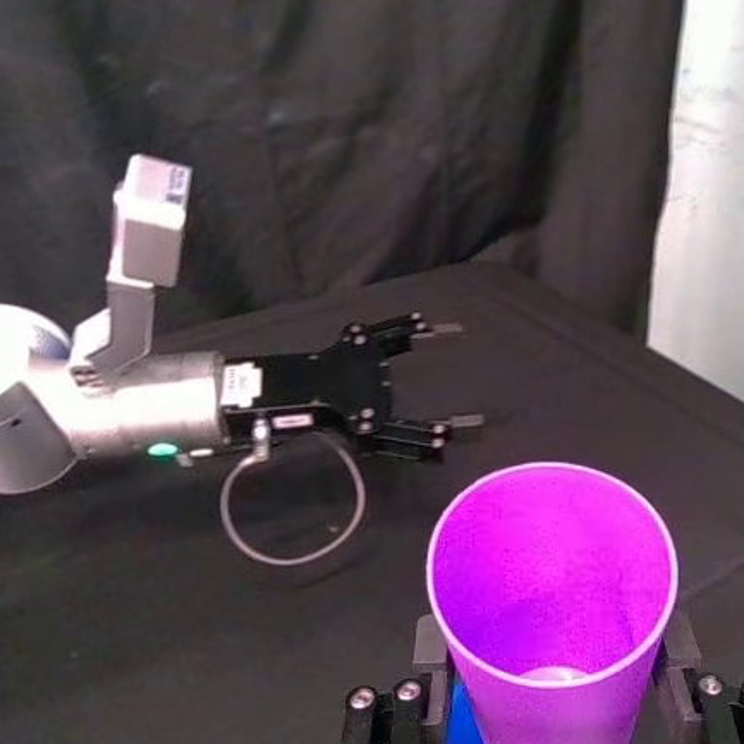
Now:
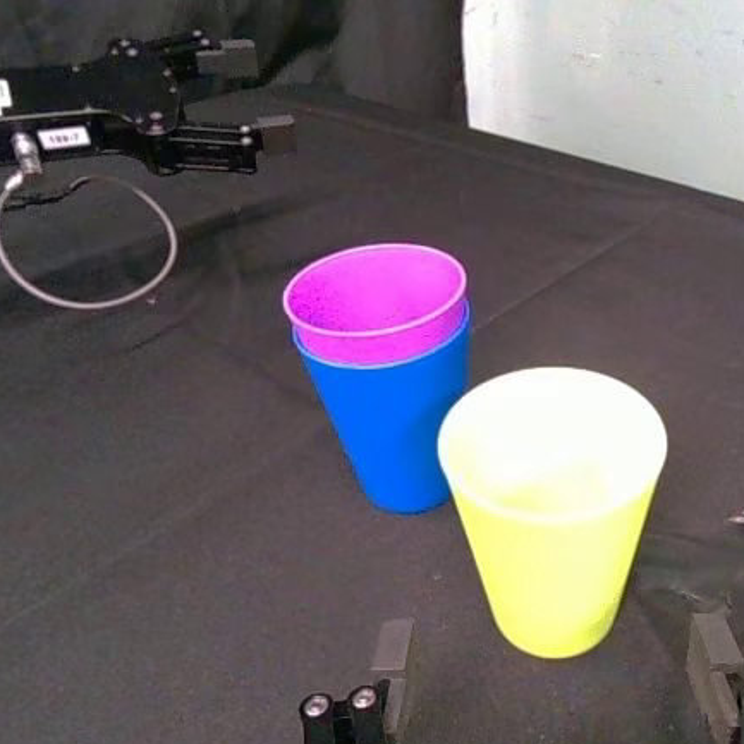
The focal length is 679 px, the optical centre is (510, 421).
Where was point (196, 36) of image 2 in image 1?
[414, 319]
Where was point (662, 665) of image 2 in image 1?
out of view
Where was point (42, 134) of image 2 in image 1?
[276, 419]
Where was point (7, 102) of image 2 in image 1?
[257, 390]
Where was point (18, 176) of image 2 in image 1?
[251, 458]
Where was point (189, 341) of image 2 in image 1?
[358, 586]
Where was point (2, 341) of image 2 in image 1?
[211, 547]
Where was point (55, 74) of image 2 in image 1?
[298, 360]
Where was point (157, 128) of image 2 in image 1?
[366, 425]
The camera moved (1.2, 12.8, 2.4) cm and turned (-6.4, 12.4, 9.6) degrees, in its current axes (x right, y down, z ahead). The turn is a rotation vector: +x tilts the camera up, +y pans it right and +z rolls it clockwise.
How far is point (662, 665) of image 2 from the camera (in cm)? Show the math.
Same point in image 1: out of view, so can't triangulate
Depth by eye ≈ 22.6 cm
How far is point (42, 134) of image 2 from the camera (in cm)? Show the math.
Same point in image 1: (276, 419)
Lens distortion: small
Without the rotation = (276, 419) rotated by (6.4, -12.4, -9.6) degrees = (91, 395)
Parallax in y = 395 − 134 = 261 px
Pixels from centre = 395 − 421 = -26 px
Depth = (focal length × move down − pixels from centre × move ahead) ÷ parallax = (679 × 12.8 − (-26) × 2.4) ÷ 261 = (8691.2 − (-62.4)) ÷ 261 = 8753.6 ÷ 261 = 33.5 cm
